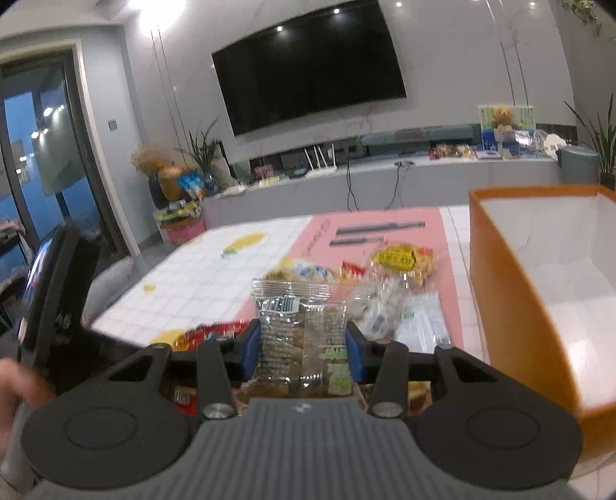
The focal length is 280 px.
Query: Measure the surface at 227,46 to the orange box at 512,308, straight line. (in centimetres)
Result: 211.8 centimetres.
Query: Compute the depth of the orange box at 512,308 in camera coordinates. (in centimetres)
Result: 15.8 centimetres.
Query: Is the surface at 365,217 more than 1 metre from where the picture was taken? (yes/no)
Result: No.
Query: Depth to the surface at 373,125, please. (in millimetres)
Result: 1595 millimetres.
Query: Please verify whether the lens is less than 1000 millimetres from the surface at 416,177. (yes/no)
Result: No.
